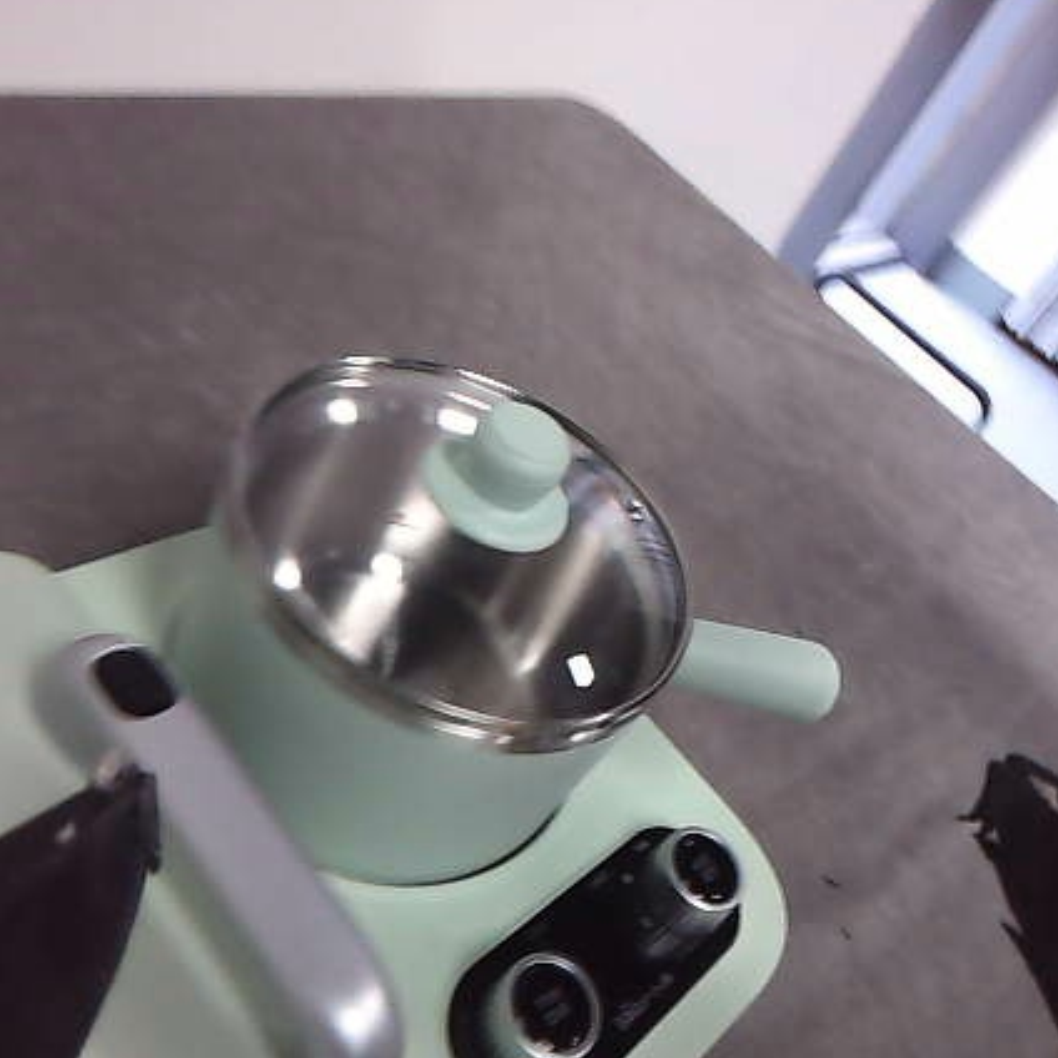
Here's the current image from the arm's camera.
**Which would hide a smaller part of the camera image when carried close to the lens, the knob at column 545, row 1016 or the lid?**
The knob.

**If a lidar swept both from the same distance, which of the knob or the lid would it hit with more beams?**
The lid.

